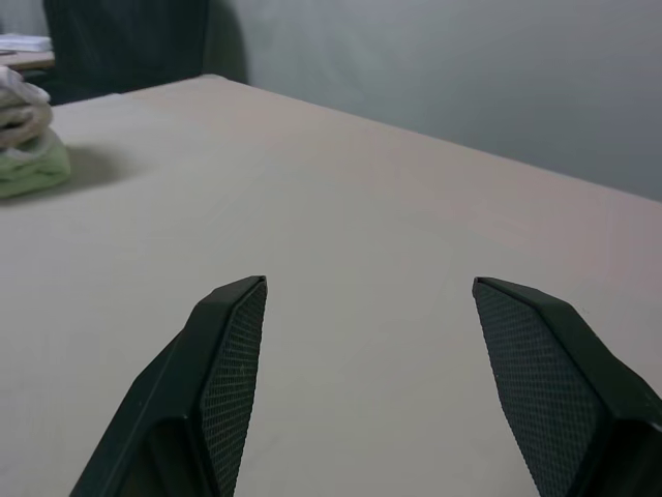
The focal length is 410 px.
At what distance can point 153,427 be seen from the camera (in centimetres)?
5.7

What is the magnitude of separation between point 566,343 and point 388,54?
2.849 feet

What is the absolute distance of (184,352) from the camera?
0.067 metres

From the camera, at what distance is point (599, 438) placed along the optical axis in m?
0.059

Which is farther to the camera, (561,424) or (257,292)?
(257,292)

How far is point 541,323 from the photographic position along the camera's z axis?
0.073 meters

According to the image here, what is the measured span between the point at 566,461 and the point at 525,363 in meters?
0.018

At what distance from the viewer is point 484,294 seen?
3.89 inches

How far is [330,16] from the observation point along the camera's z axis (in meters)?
0.848

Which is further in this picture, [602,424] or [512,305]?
[512,305]

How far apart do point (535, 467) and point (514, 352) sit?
0.069ft

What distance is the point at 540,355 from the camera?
73 millimetres

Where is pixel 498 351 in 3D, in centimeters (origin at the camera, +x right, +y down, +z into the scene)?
(3.9, 2.4, 9.2)

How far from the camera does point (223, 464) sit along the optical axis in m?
0.068

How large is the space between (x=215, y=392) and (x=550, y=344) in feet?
0.187

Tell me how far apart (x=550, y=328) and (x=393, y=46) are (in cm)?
86.1

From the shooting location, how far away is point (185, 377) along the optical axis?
62 millimetres

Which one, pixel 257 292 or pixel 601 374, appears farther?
pixel 257 292

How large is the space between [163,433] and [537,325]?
6.5 centimetres

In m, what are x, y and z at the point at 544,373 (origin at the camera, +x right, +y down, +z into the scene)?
(0.038, 0.022, 0.071)

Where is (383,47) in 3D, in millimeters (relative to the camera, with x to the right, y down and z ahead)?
(115, -408, 828)
